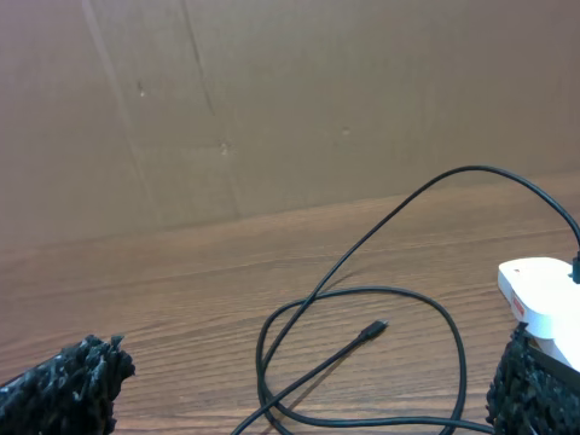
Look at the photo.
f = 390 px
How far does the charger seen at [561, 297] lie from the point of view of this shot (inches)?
10.8 inches

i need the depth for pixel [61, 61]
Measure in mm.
592 millimetres

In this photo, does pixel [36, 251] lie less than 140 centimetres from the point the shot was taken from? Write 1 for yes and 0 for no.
1

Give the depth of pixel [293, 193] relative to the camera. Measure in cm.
63.8 centimetres

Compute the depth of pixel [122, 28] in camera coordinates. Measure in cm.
56.4 centimetres

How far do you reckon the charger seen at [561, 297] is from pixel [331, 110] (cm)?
39.6 centimetres

